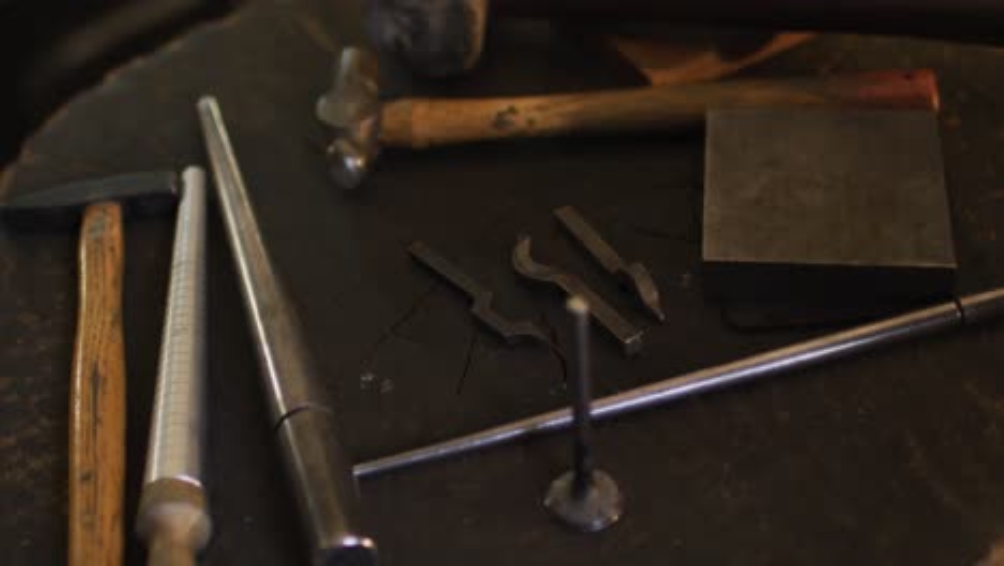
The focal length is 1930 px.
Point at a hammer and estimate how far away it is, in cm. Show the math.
Pixel: (571, 112)
Endpoints: (322, 121), (936, 86)
Size in pixels = sqrt((936 - 322)**2 + (121 - 86)**2) = 615 px
Actual size ~ 26.4 cm
Depth = focal length * actual size / size in pixels = 1930 * 26.4 / 615 = 82.8 cm
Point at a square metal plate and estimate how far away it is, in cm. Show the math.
Pixel: (824, 206)
Endpoints: (704, 198), (949, 213)
Size in pixels = sqrt((949 - 704)**2 + (213 - 198)**2) = 245 px
Actual size ~ 9.6 cm
Depth = focal length * actual size / size in pixels = 1930 * 9.6 / 245 = 75.6 cm
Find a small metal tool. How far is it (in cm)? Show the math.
Pixel: (584, 479)
Endpoints: (578, 296), (586, 530)
Size in pixels = sqrt((586 - 578)**2 + (530 - 296)**2) = 234 px
Actual size ~ 8.3 cm
Depth = focal length * actual size / size in pixels = 1930 * 8.3 / 234 = 68.5 cm
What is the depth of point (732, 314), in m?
0.749
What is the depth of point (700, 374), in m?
0.720
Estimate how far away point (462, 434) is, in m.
0.718
